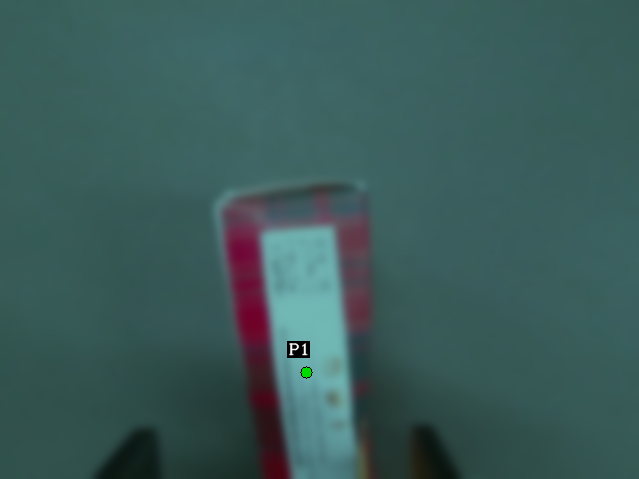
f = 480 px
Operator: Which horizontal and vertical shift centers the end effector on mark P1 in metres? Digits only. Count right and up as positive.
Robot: +0.01, +0.03
